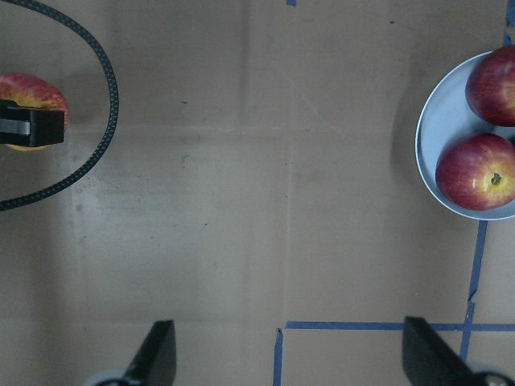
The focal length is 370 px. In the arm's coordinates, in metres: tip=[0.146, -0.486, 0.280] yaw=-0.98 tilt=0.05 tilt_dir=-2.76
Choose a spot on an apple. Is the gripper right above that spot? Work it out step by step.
Apple: at (491, 84)
Spot straight below the gripper: (272, 210)
Offset right in the image ~ 0.209 m
Offset up in the image ~ 0.130 m
Image right, in the arm's axes = (cos(yaw), sin(yaw)) = (cos(-0.98), sin(-0.98)) = (0.557, -0.830)
Image up, in the arm's axes = (-sin(yaw), cos(yaw)) = (0.830, 0.557)
Move = offset right * image right + offset up * image up = 0.209 * (0.557, -0.830) + 0.130 * (0.830, 0.557) = (0.224, -0.101) m
Goal = tip + move = (0.146, -0.486) + (0.224, -0.101) = (0.370, -0.587) m
Length of the move = sqrt(0.224**2 + (-0.101)**2) = 0.246 m
Lined up (within 0.02 m)? 0.246 >= 0.02, so no
